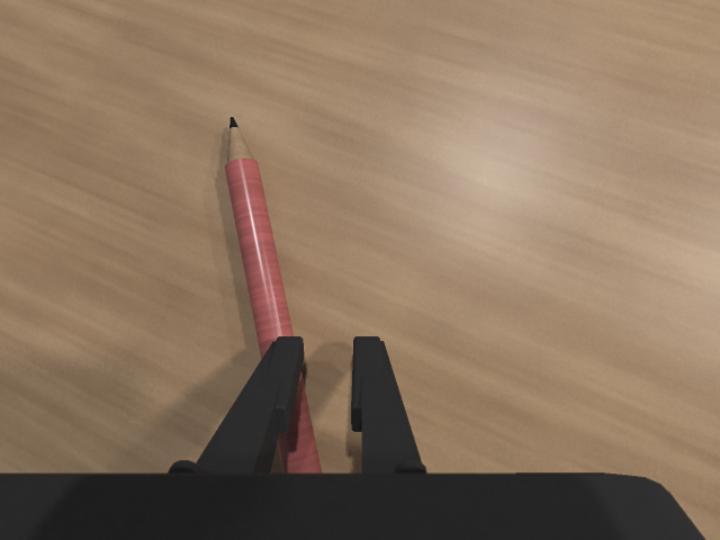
Is the marker at 267,290 located more distant from the camera compared to the point at 75,16? Return a boolean. Answer: False
Is the point at 690,71 located more distant from the camera compared to the point at 181,12? Return a boolean. Answer: False
i need the depth for the point at 43,359 Answer: 6.0 inches.
How far into the scene is the point at 318,224, counting from the camera? Answer: 5.7 inches.
Need depth of the point at 171,217 from the camera. Answer: 6.0 inches.
depth of the point at 15,159 Answer: 6.5 inches.
